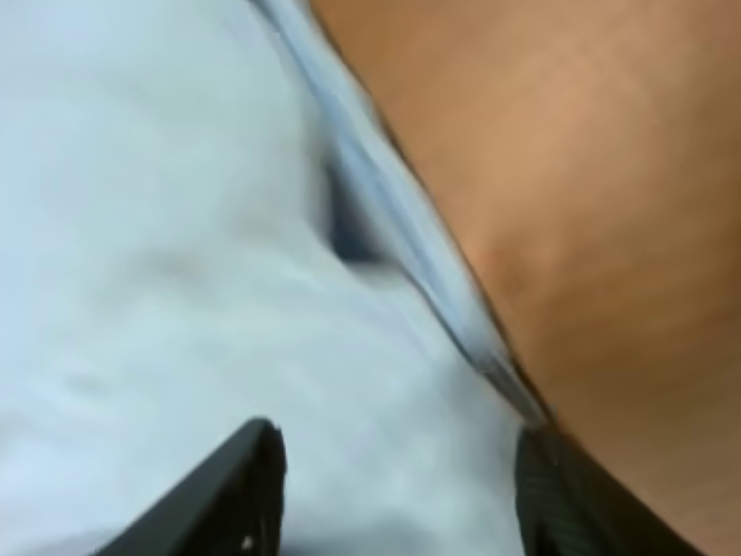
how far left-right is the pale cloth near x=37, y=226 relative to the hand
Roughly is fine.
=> Left by 13 centimetres.
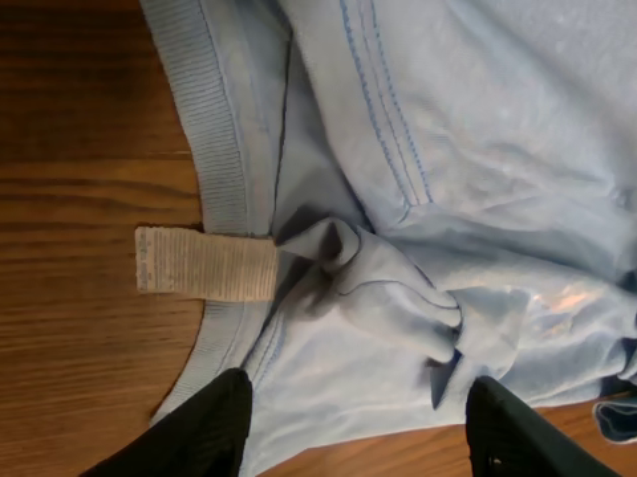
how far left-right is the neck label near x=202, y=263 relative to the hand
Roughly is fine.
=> Left by 6 centimetres.
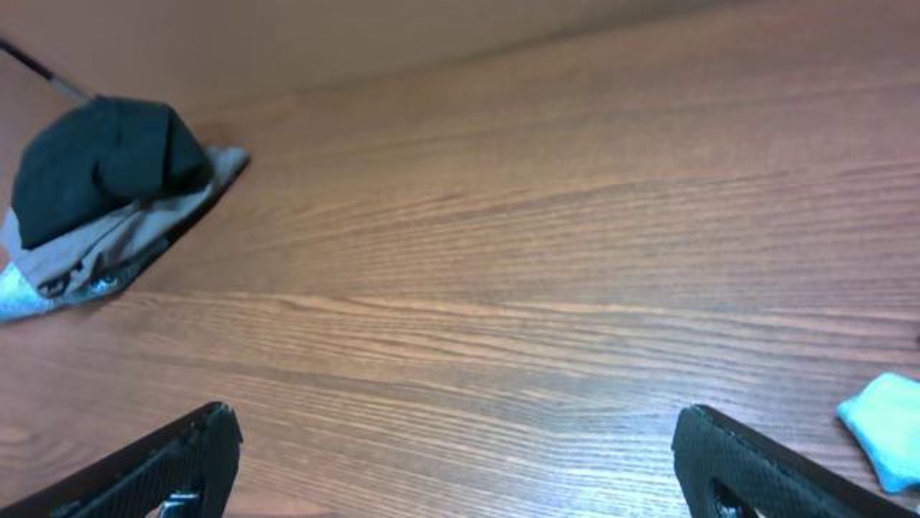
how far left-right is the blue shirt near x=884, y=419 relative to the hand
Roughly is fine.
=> Right by 20 centimetres.
